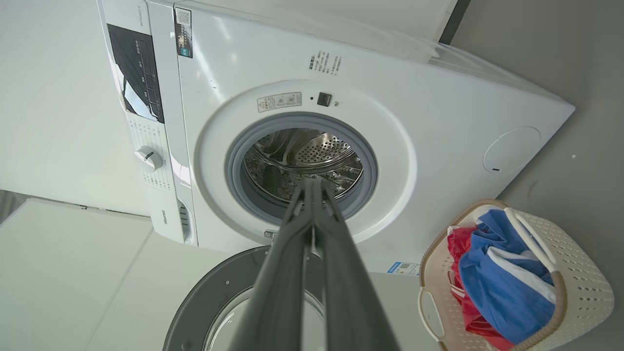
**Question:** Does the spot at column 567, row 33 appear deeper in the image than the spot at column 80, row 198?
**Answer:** No.

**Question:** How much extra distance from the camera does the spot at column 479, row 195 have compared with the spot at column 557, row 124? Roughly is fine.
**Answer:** 111 mm.

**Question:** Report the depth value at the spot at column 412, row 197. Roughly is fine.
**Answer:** 551 mm.

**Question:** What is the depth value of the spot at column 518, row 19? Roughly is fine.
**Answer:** 598 mm.

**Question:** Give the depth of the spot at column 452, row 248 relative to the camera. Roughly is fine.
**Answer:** 533 mm.

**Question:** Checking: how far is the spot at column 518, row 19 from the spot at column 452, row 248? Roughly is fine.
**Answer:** 615 mm.

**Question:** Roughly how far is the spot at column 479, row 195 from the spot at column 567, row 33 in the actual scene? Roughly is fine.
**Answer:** 386 mm.

